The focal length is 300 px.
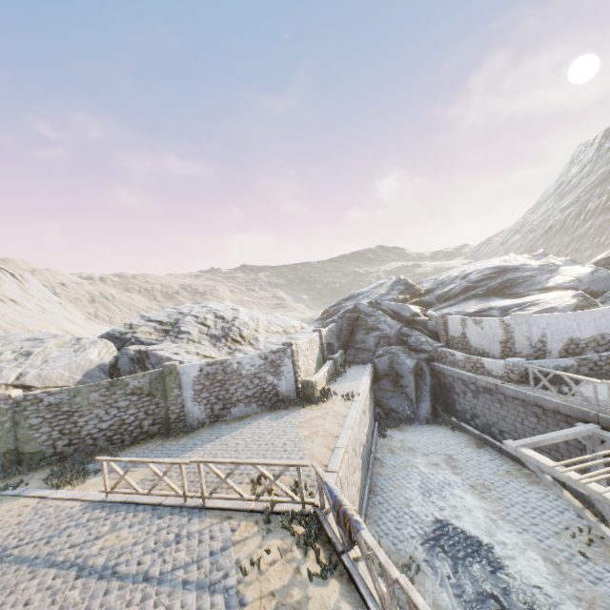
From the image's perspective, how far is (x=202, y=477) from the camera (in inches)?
331

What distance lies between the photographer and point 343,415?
1349 centimetres

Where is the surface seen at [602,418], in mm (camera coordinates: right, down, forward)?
(9995, 3822, 10234)

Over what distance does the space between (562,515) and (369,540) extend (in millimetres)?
10142

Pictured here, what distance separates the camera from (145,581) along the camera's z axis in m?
6.14

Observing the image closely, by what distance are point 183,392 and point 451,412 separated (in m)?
15.5

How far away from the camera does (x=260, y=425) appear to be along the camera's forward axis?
13.6 meters

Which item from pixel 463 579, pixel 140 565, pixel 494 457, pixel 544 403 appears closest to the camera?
pixel 140 565

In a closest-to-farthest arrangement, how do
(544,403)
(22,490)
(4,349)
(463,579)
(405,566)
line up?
(463,579) → (405,566) → (22,490) → (544,403) → (4,349)

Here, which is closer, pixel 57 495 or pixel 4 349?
pixel 57 495

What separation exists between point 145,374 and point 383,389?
1443cm

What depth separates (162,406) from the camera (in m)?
14.2

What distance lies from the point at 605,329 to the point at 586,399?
239 inches

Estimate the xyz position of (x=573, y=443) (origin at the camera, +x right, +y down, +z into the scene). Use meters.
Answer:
(10.03, 5.18, 11.40)

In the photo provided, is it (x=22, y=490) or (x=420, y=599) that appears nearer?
(x=420, y=599)

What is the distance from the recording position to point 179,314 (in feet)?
84.2

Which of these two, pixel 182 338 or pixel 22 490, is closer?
pixel 22 490

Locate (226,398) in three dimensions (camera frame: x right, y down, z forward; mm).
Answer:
(-3889, 4644, 15086)

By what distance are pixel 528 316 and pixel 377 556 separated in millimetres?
14125

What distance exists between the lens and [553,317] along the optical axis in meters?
14.5

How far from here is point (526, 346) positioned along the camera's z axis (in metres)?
14.5

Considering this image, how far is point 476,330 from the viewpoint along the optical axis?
1766 cm

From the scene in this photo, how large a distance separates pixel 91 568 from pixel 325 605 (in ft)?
17.5
